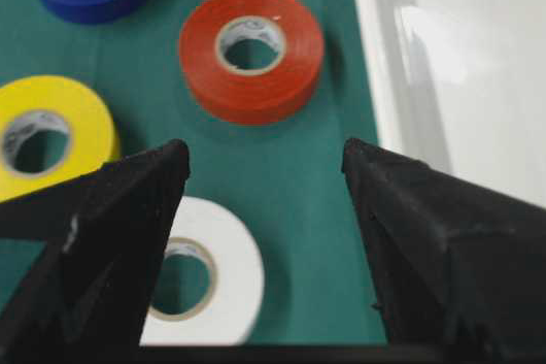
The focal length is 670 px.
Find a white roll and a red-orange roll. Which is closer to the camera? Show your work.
White roll: at (208, 234), depth ~ 29.9 cm
Red-orange roll: at (259, 96), depth ~ 32.9 cm
Comparison: 29.9 < 32.9
Closer: white roll
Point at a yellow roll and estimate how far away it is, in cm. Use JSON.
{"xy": [29, 105], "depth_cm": 32.7}
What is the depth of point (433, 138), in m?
0.336
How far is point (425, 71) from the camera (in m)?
0.353
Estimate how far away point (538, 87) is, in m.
0.350
